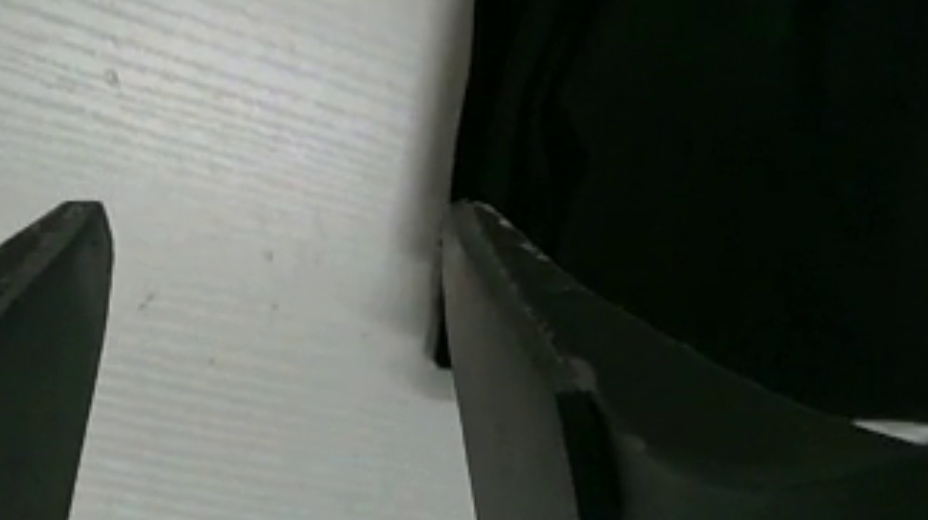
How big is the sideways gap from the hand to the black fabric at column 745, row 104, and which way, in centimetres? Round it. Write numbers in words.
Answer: twelve centimetres right
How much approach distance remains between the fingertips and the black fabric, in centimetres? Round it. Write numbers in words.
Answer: eleven centimetres
